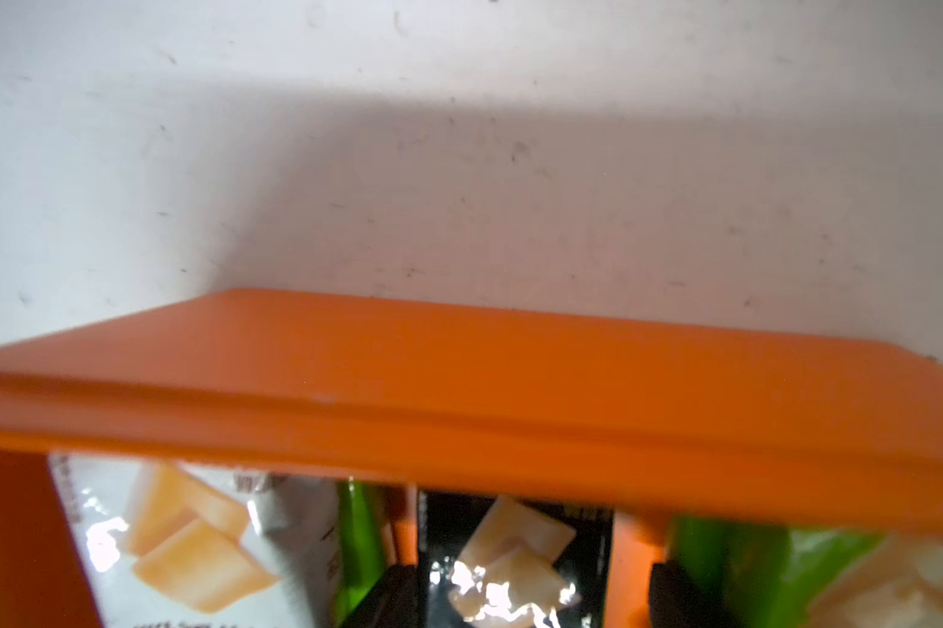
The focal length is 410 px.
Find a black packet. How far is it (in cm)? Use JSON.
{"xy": [514, 559], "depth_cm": 8.6}
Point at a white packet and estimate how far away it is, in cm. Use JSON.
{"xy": [210, 551], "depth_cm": 7.5}
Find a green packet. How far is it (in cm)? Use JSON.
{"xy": [875, 619], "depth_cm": 7.2}
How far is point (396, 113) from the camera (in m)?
0.083
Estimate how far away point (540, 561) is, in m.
0.086
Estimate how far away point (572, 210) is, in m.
0.086
